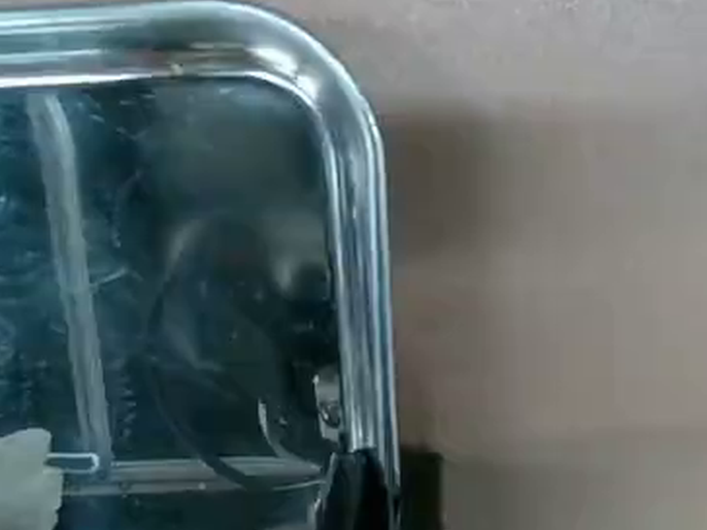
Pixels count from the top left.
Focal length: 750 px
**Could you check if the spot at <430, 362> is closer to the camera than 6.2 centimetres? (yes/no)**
no

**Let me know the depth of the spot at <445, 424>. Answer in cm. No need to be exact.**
15 centimetres or so.

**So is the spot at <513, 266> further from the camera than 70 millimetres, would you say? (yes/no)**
yes

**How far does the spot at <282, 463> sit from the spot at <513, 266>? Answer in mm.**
About 63 millimetres.

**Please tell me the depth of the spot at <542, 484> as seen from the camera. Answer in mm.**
Approximately 155 millimetres.

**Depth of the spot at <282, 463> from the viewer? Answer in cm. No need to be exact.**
Somewhere near 16 centimetres.

